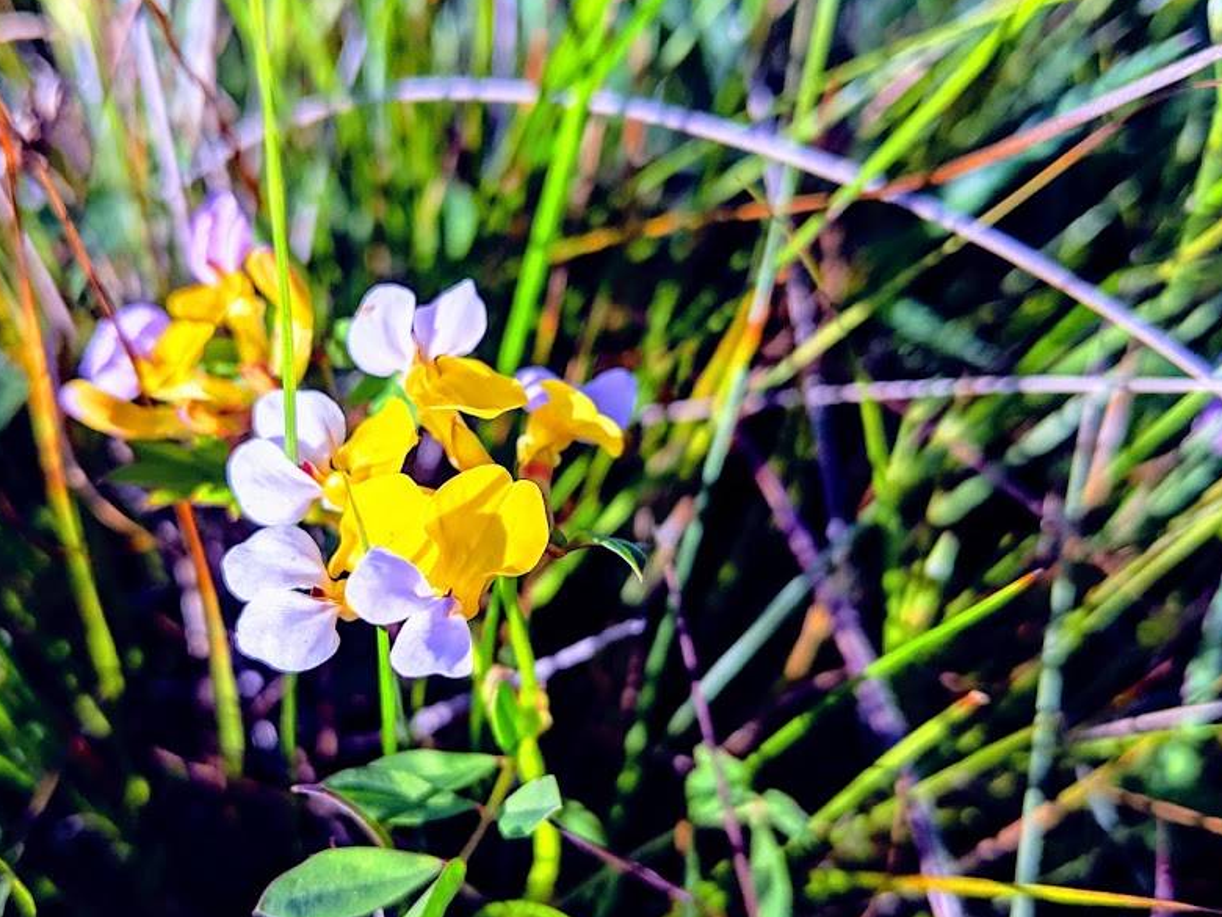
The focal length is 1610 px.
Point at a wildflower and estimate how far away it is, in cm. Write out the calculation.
Pixel: (321, 604)
Edge pixels: (223, 577), (469, 638)
Size in pixels = sqrt((469 - 223)^2 + (638 - 577)^2) = 253 px
Actual size: about 1.2 cm
Distance from the camera = focal length * actual size / size in pixels = 1610 * 1.2 / 253 = 7.6 cm
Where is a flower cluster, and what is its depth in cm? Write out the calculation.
Pixel: (343, 461)
Edge pixels: (113, 317), (536, 561)
Size in pixels = sqrt((536 - 113)^2 + (561 - 317)^2) = 488 px
Actual size: about 2.5 cm
Distance from the camera = focal length * actual size / size in pixels = 1610 * 2.5 / 488 = 8.2 cm
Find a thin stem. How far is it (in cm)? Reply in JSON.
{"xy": [273, 193], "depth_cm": 7.4}
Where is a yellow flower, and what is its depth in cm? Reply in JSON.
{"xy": [448, 530], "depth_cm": 7.6}
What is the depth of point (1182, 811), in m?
0.104
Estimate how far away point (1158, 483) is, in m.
0.110
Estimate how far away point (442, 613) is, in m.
0.076
